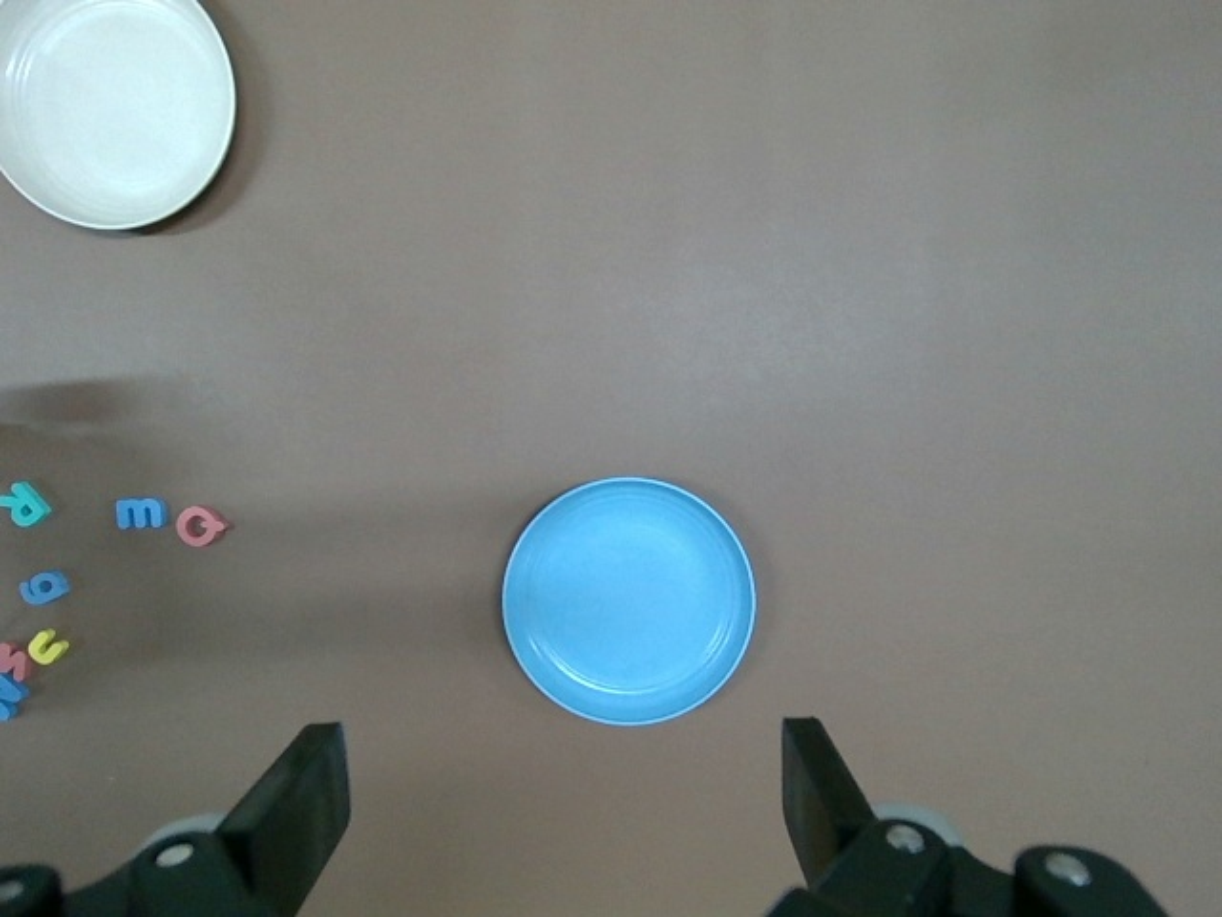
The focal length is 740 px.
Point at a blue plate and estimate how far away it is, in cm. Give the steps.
Position in the image: (631, 587)
Edges: (541, 512), (716, 688)
Span in the image = √((716 - 541)² + (688 - 512)²) = 248 px
Physical span ≈ 19.5 cm
Distance from the camera = focal length · physical span / span in the image = 740 · 19.5 / 248 = 58.2 cm
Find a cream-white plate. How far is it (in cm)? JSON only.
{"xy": [117, 90], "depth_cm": 56.9}
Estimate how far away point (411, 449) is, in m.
0.59
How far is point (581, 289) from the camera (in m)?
0.58
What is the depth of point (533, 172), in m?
0.57
